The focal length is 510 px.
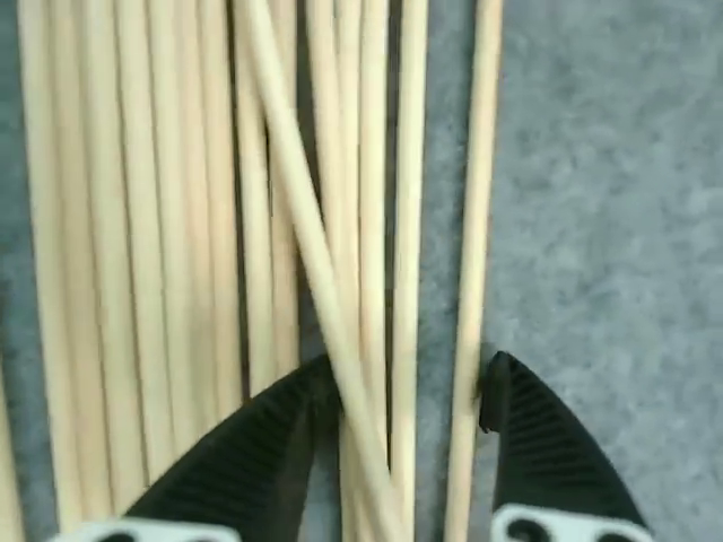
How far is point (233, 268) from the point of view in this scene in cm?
13.6

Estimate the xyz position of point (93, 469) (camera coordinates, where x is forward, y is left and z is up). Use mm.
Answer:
(139, 77, -54)

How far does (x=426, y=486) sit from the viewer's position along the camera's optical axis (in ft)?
0.484

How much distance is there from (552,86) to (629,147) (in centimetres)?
2.6

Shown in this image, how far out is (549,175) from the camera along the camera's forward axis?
13.6 cm

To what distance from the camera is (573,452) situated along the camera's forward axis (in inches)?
3.64

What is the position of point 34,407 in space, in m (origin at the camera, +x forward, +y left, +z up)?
(0.142, 0.095, -0.038)

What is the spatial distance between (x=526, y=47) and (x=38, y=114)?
0.123 meters

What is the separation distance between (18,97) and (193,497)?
0.112 meters

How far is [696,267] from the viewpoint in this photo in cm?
14.0

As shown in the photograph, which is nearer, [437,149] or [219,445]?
[219,445]

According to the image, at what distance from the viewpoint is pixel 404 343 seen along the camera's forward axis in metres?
0.136

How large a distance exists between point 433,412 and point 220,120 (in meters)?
0.098

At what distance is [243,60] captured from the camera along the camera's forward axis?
0.410 feet

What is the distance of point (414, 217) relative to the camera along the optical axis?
13.2cm

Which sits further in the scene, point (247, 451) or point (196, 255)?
point (196, 255)

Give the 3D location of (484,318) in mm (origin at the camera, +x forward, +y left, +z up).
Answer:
(140, -30, -13)

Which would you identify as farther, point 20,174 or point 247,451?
point 20,174

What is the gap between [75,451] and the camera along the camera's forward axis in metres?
0.137

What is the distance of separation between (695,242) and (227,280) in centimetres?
12.7

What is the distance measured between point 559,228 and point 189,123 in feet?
0.328
